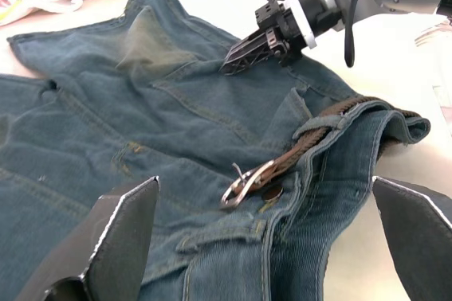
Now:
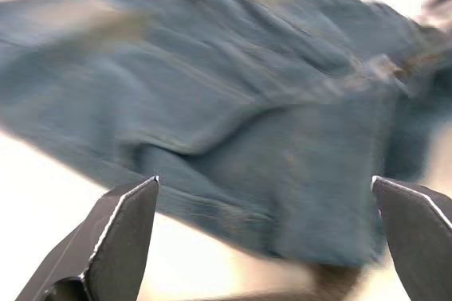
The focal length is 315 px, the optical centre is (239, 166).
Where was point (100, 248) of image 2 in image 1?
on the gripper
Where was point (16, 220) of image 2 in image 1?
out of view
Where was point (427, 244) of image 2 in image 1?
on the gripper
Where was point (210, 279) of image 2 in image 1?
out of view
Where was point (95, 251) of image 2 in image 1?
on the gripper
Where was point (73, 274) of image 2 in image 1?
on the gripper
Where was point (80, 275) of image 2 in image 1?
on the gripper
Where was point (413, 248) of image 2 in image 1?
on the gripper
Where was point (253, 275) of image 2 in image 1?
out of view
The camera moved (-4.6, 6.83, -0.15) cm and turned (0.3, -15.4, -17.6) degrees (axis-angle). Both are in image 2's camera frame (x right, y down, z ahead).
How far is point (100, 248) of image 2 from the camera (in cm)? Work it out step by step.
In image 1: it moves with the camera, so can't triangulate
Depth by eye ≈ 6.3 cm
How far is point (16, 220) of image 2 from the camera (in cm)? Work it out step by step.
In image 1: out of view, so can't triangulate
Depth by eye ≈ 16.7 cm
